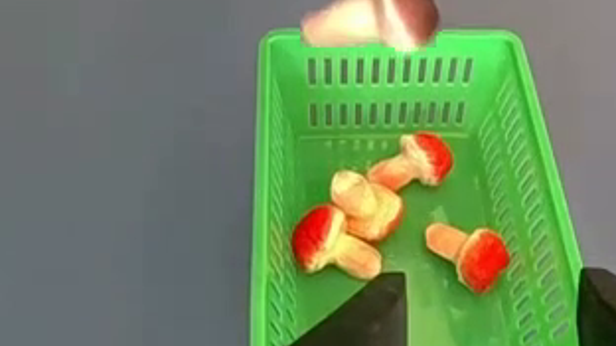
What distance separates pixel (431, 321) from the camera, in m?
approximately 0.259 m
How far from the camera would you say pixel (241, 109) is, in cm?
approximately 32.9 cm
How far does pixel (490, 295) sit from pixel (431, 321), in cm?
approximately 2.9 cm
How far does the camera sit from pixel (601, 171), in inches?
approximately 11.9 in
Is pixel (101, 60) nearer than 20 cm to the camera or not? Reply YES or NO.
NO
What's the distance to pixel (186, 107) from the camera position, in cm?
approximately 33.0 cm
